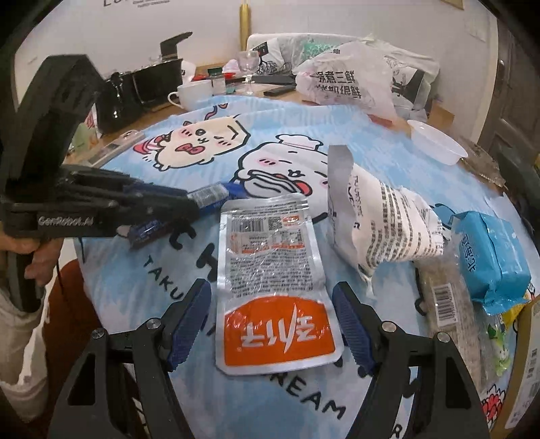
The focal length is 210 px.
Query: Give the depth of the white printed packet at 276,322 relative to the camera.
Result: 4.3 in.
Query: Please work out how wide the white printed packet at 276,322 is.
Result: 2.7 in.
